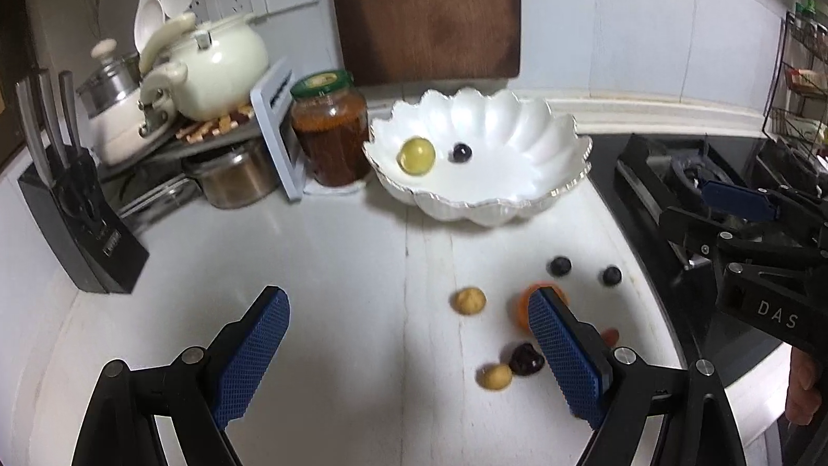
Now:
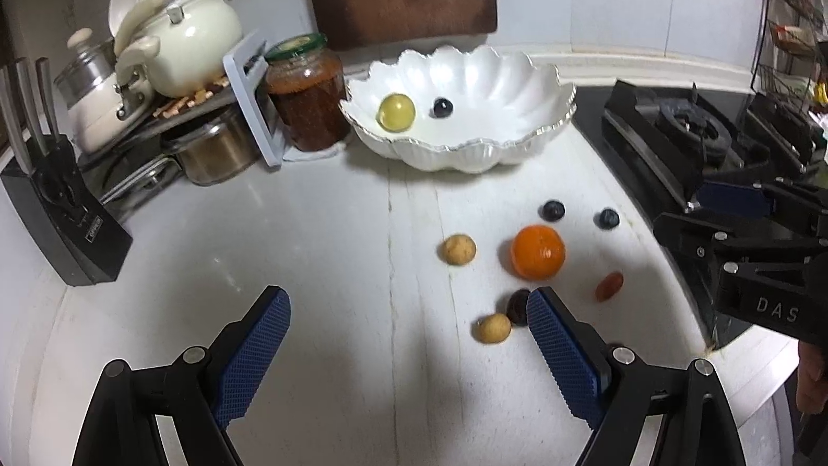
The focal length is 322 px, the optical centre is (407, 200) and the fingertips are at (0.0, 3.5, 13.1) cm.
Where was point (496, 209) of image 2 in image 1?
[508, 263]
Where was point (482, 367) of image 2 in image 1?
[483, 410]
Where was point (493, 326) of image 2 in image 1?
[496, 375]
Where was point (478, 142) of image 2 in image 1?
[495, 203]
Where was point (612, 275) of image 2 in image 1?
[609, 331]
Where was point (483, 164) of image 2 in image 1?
[498, 219]
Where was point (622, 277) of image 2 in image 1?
[617, 333]
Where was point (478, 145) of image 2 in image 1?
[495, 205]
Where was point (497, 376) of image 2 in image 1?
[496, 419]
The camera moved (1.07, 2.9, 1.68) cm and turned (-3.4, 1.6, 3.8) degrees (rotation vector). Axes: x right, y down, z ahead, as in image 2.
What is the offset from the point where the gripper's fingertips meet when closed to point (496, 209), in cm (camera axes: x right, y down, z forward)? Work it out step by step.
In image 1: (508, 263)
Lens distortion: too large to triangulate
Estimated depth: about 30.7 cm
Right of the camera: about 8.7 cm
Down from the camera: about 0.9 cm
From the fingertips = (right, down, depth) - fingertips = (8.7, 0.9, 30.7) - (0.0, 3.5, 13.1) = (8.7, -2.6, 17.6) cm
If I closed now, would that point be between the fingertips? no
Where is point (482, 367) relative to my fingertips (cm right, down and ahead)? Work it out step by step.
In image 1: (483, 410)
Lens distortion: too large to triangulate
Estimated depth: about 20.1 cm
Right of the camera: about 5.2 cm
Down from the camera: about 11.8 cm
From the fingertips = (right, down, depth) - fingertips = (5.2, 11.8, 20.1) - (0.0, 3.5, 13.1) = (5.2, 8.3, 7.0) cm
If I closed now, would that point be between the fingertips? no
